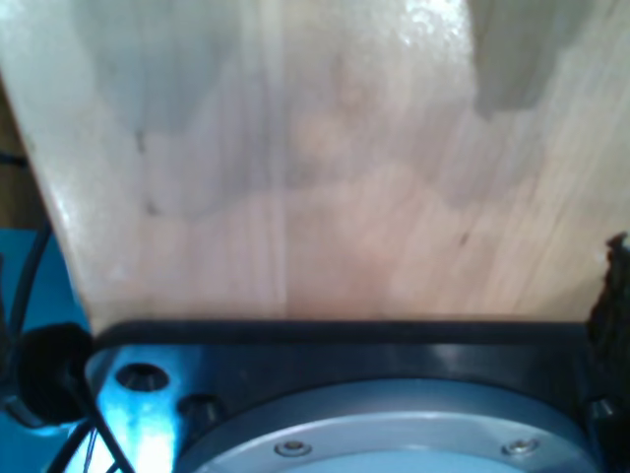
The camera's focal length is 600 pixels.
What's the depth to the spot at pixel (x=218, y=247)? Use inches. about 4.7 in
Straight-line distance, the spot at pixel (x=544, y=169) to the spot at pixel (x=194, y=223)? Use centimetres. about 6.5 cm
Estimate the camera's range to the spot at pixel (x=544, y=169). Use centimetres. about 10.9 cm
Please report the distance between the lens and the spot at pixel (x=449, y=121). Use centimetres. about 10.1 cm
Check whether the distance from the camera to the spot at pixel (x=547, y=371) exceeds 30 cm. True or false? false
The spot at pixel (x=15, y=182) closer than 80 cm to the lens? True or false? false
